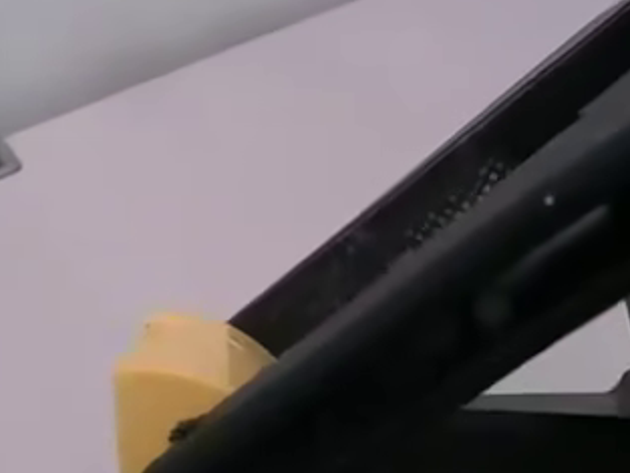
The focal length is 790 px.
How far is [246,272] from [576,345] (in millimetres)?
141

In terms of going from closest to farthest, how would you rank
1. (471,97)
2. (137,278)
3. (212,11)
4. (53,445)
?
(53,445) → (137,278) → (471,97) → (212,11)

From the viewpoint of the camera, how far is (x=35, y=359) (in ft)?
1.02

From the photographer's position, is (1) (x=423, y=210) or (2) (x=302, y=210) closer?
(1) (x=423, y=210)

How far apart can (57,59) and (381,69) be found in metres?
0.18

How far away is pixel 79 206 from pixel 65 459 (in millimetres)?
142

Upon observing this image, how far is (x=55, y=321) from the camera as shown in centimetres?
32.6

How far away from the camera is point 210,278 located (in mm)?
346

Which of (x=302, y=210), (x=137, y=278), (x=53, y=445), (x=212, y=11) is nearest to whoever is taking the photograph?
(x=53, y=445)

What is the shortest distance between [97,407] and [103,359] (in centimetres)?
2.4

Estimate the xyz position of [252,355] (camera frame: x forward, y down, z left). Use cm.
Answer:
(8.4, 1.3, 0.7)

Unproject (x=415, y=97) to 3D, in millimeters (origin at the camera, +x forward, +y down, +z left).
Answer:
(449, -76, -55)

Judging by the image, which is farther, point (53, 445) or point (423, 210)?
point (53, 445)

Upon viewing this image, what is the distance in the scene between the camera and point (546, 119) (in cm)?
9.8

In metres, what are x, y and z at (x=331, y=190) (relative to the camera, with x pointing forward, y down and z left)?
(0.391, -0.022, -0.007)

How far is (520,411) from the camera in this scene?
0.327 ft

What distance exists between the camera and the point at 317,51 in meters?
0.48

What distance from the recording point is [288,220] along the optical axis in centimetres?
37.5

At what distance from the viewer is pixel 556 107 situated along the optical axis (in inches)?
3.84

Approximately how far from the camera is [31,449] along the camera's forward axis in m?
0.28

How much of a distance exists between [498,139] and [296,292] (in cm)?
3.0

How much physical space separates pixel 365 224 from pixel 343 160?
314 mm

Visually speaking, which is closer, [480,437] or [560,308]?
[560,308]
